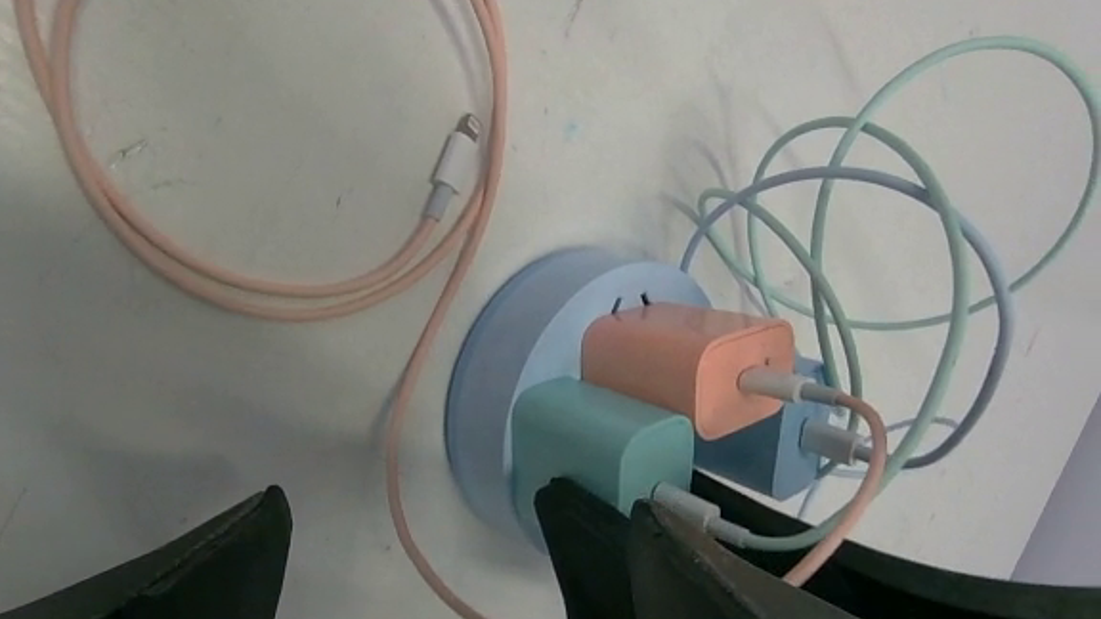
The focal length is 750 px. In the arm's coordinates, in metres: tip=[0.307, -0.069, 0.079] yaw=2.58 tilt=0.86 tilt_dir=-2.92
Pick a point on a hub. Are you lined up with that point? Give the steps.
Hub: at (499, 352)
Spot straight below the gripper: (300, 424)
Error right in the picture ≈ 0.055 m
Error up in the picture ≈ 0.017 m
Picture right, in the arm's axes = (cos(yaw), sin(yaw)) = (cos(2.58), sin(2.58)) = (-0.846, 0.533)
Picture up, in the arm's axes = (-sin(yaw), cos(yaw)) = (-0.533, -0.846)
Move = error right * picture right + error up * picture up = 0.055 * (-0.846, 0.533) + 0.017 * (-0.533, -0.846) = (-0.056, 0.015) m
New position = tip + move = (0.307, -0.069) + (-0.056, 0.015) = (0.251, -0.054) m
Distance to move = sqrt((-0.056)^2 + 0.015^2) = 0.058 m
Lined up (within 0.02 m)? 0.058 >= 0.02, so no
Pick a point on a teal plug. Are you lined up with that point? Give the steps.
Teal plug: at (595, 448)
Spot straight below the gripper: (300, 424)
Error right in the picture ≈ 0.049 m
Error up in the picture ≈ 0.001 m
Picture right, in the arm's axes = (cos(yaw), sin(yaw)) = (cos(2.58), sin(2.58)) = (-0.846, 0.533)
Picture up, in the arm's axes = (-sin(yaw), cos(yaw)) = (-0.533, -0.846)
Move = error right * picture right + error up * picture up = 0.049 * (-0.846, 0.533) + 0.001 * (-0.533, -0.846) = (-0.042, 0.025) m
New position = tip + move = (0.307, -0.069) + (-0.042, 0.025) = (0.265, -0.044) m
Distance to move = sqrt((-0.042)^2 + 0.025^2) = 0.049 m
Lined up (within 0.02 m)? 0.049 >= 0.02, so no
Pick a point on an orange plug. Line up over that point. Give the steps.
Orange plug: at (681, 371)
Spot straight below the gripper: (300, 424)
Error right in the picture ≈ 0.072 m
Error up in the picture ≈ 0.018 m
Picture right, in the arm's axes = (cos(yaw), sin(yaw)) = (cos(2.58), sin(2.58)) = (-0.846, 0.533)
Picture up, in the arm's axes = (-sin(yaw), cos(yaw)) = (-0.533, -0.846)
Move = error right * picture right + error up * picture up = 0.072 * (-0.846, 0.533) + 0.018 * (-0.533, -0.846) = (-0.071, 0.023) m
New position = tip + move = (0.307, -0.069) + (-0.071, 0.023) = (0.236, -0.046) m
Distance to move = sqrt((-0.071)^2 + 0.023^2) = 0.075 m
Lined up before moving (within 0.02 m)? 0.075 >= 0.02, so no
